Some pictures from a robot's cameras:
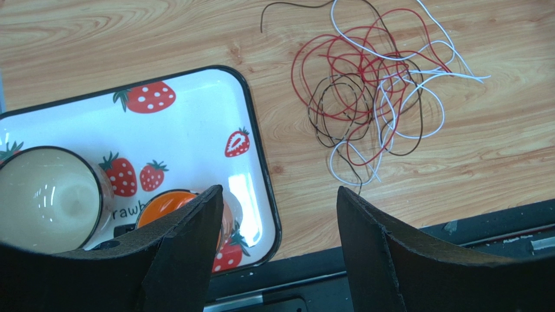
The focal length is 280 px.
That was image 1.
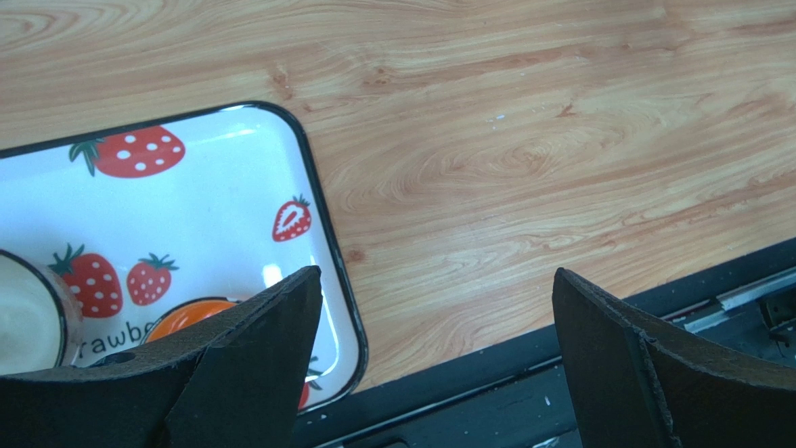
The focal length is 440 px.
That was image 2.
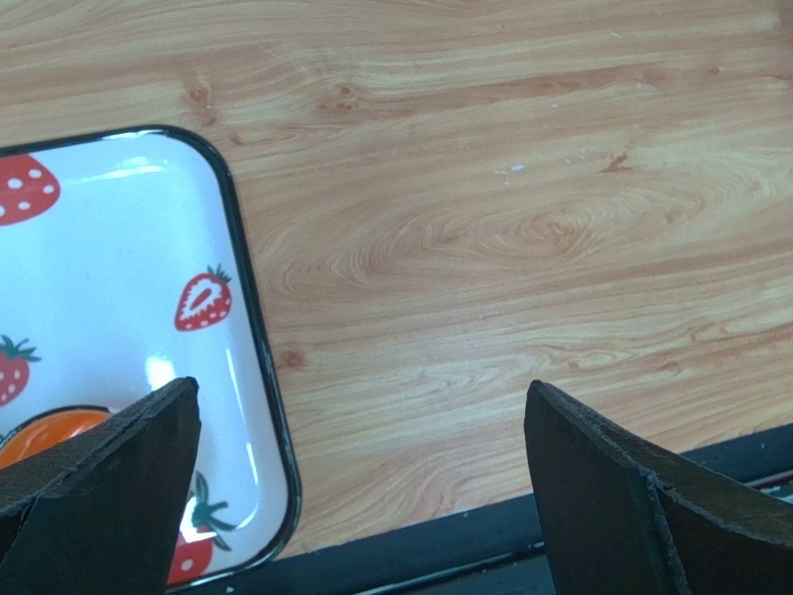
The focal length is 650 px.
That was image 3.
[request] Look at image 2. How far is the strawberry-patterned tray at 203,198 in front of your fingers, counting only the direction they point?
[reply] Approx. 17.0 centimeters.
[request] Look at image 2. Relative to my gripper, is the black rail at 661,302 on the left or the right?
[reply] It's right for the black rail at 661,302.
